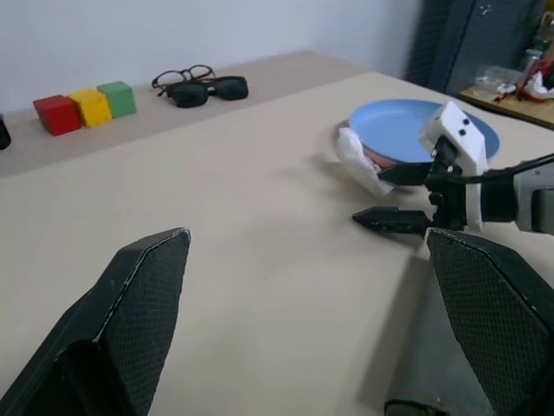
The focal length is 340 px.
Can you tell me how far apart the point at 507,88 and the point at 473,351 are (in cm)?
142.5

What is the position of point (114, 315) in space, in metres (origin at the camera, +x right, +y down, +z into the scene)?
(-0.029, 0.019, 0.060)

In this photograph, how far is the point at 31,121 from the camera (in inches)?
19.76

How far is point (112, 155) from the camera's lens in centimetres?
43.3

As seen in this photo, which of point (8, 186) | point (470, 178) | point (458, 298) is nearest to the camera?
point (458, 298)

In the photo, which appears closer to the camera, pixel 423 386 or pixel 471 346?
pixel 471 346

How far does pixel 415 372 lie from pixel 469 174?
0.168 meters

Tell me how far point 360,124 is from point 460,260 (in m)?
0.425

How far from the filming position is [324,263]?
11.82 inches

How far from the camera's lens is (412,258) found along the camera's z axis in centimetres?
31.0

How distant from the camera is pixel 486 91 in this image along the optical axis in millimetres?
1188

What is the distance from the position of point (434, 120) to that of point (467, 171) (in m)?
0.051

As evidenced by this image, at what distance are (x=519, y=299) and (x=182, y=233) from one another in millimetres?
81

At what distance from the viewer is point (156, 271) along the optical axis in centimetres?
7.8

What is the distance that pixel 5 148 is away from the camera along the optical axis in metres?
0.442

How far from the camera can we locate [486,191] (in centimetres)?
27.8

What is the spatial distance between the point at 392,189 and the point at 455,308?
12.59 inches

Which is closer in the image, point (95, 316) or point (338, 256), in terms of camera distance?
point (95, 316)

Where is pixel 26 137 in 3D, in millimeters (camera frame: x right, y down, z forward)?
(-349, -100, 465)

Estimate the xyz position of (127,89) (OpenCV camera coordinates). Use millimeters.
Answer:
(-227, -181, 510)

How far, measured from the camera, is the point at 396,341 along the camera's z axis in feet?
0.800

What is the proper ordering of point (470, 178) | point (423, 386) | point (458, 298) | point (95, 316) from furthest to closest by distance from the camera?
point (470, 178)
point (423, 386)
point (458, 298)
point (95, 316)

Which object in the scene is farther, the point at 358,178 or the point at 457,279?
the point at 358,178
